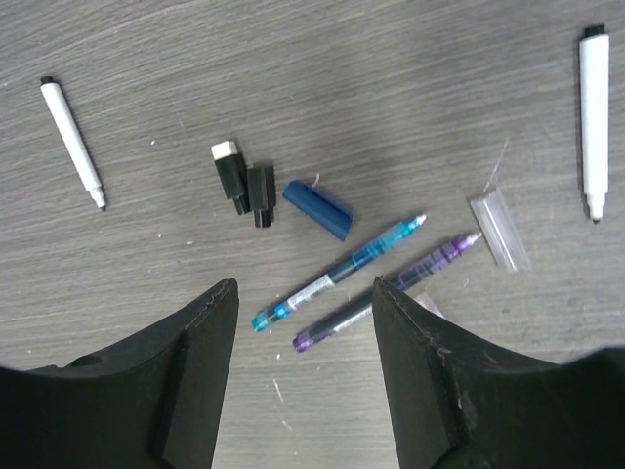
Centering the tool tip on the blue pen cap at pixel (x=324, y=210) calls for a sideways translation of 1 centimeter right.
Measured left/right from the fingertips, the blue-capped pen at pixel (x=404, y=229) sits 5 centimeters right.
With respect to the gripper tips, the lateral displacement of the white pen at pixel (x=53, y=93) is 15 centimeters left.
